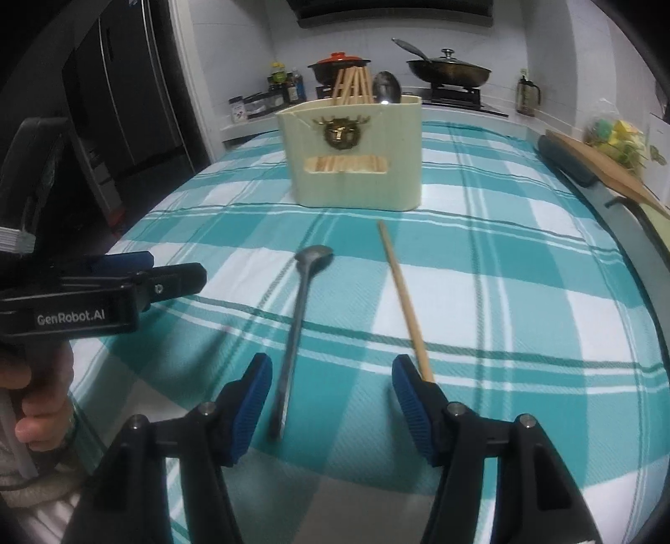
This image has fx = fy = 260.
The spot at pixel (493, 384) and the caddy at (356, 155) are 23.9 cm apart.
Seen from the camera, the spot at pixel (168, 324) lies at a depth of 20.6 cm.
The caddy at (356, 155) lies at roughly 24.0 cm from the camera.
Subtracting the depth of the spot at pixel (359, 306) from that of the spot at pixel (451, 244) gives 3.3 cm.
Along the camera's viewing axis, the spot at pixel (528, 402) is 11.5 cm out.
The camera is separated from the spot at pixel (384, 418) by 13.2 cm.
